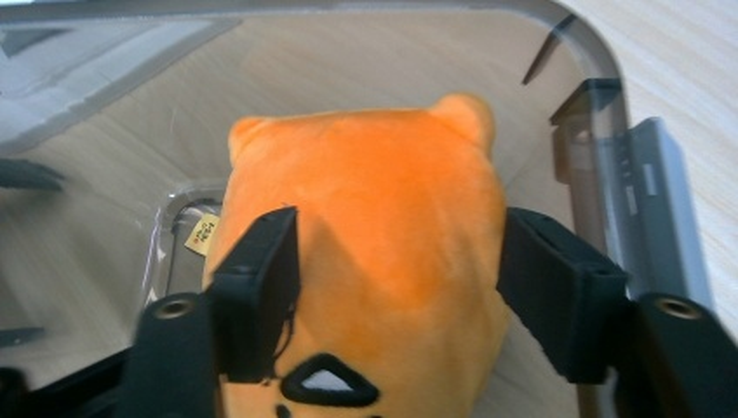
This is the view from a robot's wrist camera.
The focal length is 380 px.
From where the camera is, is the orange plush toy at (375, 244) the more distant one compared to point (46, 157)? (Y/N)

N

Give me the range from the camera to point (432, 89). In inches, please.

10.0 inches

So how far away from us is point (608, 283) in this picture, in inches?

2.6 inches

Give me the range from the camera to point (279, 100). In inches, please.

10.3 inches

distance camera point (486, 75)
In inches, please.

10.0 inches

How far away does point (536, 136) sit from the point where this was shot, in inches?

9.4 inches

